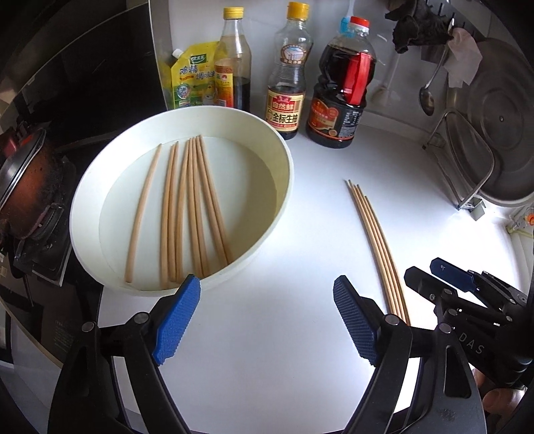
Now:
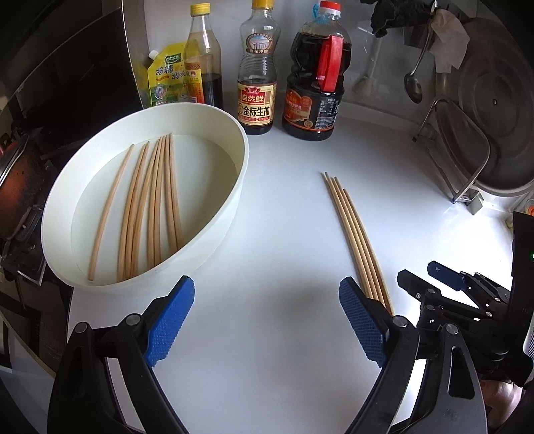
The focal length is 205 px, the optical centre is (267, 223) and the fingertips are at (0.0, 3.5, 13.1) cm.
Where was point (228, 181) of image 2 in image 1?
[266, 187]
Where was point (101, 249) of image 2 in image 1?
[138, 250]
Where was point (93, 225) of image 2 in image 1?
[127, 225]
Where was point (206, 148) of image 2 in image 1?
[239, 152]
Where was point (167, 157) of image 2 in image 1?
[201, 159]
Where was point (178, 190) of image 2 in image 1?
[218, 193]
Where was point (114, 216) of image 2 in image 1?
[150, 217]
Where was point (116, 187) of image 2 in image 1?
[148, 187]
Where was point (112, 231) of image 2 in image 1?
[149, 232]
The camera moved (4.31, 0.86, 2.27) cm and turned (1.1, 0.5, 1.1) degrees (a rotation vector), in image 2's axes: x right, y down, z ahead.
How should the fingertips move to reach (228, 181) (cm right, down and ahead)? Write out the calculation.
Same point in image 1: (266, 187)
Lens distortion: small
Corrected for the turn = (266, 187) rotated by (-1.1, -0.5, -1.1) degrees = (264, 191)
Parallax in x = 264 - 228 = 36 px
Pixels from centre = 264 - 267 = -3 px
Depth = (focal length * move right - pixels from centre * move ahead) / parallax = (205 * 4.31 - (-3) * 2.27) / 36 = (883.55 - (-6.81)) / 36 = 890.36 / 36 = 24.7 cm
Right of the camera = (x - centre x) * depth / focal length = (228 - 267) * 24.7 / 205 = -4.7 cm
Down from the camera = (y - centre y) * depth / focal length = (181 - 223) * 24.7 / 205 = -5.1 cm
From the fingertips = (right, down, depth) - fingertips = (-4.7, -5.1, 24.7) - (0.0, 3.5, 13.1) = (-4.7, -8.6, 11.6) cm
Between the fingers? no
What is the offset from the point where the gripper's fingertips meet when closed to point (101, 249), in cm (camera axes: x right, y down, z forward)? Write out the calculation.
Same point in image 1: (138, 250)
Lens distortion: too large to triangulate
Estimated depth ≈ 18.4 cm
Right of the camera ≈ -19.9 cm
Down from the camera ≈ 3.2 cm
From the fingertips = (right, down, depth) - fingertips = (-19.9, 3.2, 18.4) - (0.0, 3.5, 13.1) = (-19.9, -0.3, 5.3) cm
Between the fingers? no
